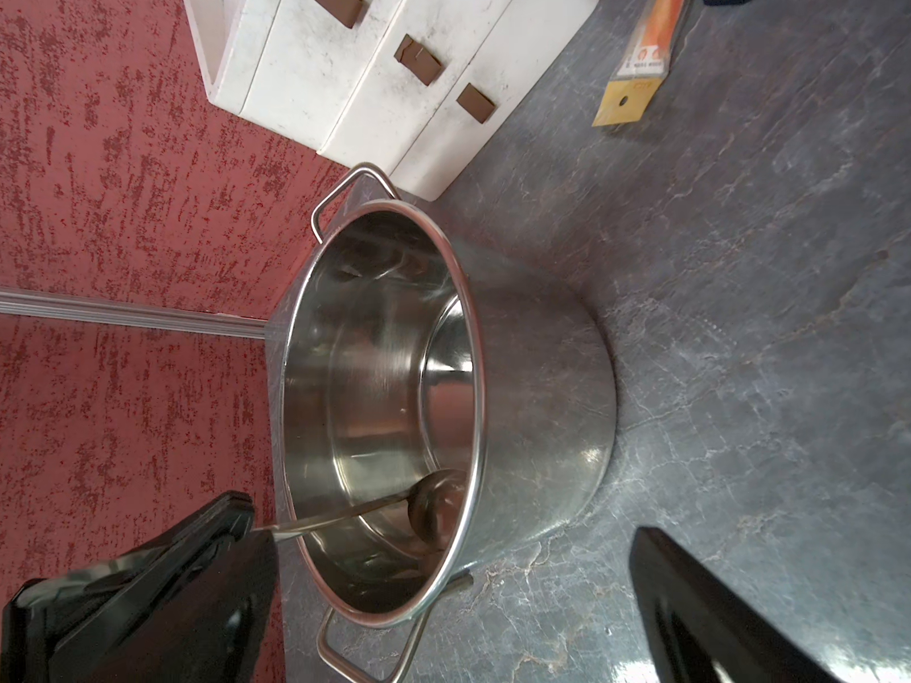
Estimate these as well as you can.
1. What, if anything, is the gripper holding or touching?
It seems to be touching the ladle's handle.
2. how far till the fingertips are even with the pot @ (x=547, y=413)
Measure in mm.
approximately 118 mm
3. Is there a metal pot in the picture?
Yes, there is.
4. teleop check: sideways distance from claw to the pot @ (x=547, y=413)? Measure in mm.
56 mm right
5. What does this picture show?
A shiny metal pot with a ladle in it stands on a grey marbled surface, near a red textured wall and a white unit with brown square knobs, with black gripper fingers at the edge of the view.
